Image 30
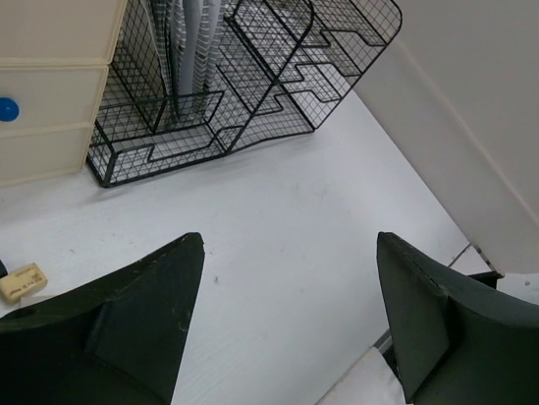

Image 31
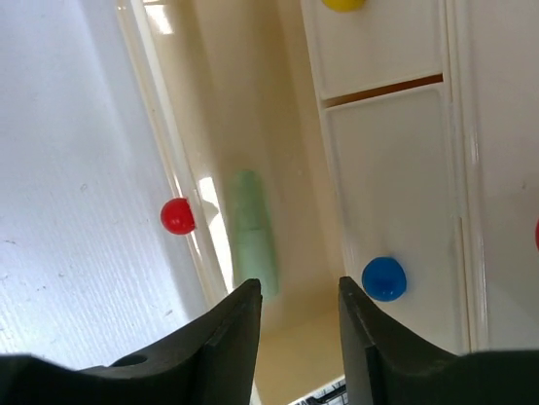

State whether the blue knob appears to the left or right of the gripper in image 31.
right
